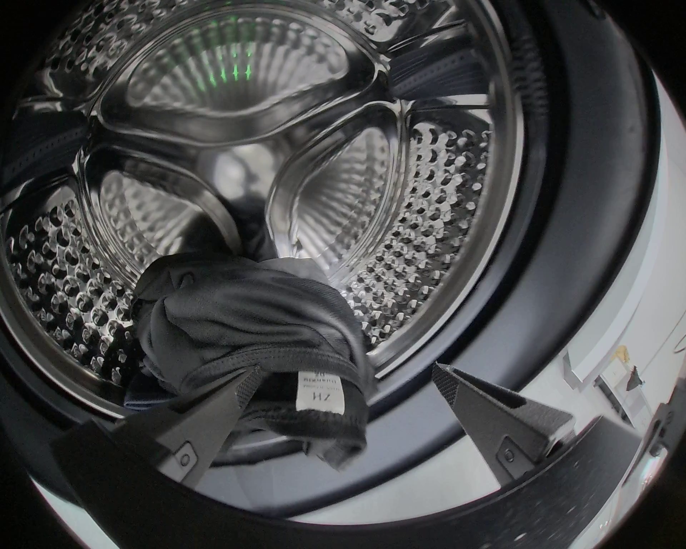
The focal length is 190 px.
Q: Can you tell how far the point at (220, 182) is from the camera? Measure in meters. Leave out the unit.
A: 0.180
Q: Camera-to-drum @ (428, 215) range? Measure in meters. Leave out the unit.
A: 0.229
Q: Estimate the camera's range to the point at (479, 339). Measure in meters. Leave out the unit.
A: 0.109
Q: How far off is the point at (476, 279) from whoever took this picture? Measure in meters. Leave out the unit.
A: 0.118
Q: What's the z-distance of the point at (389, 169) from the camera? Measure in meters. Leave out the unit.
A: 0.272
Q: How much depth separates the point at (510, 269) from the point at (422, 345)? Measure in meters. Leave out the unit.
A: 0.047
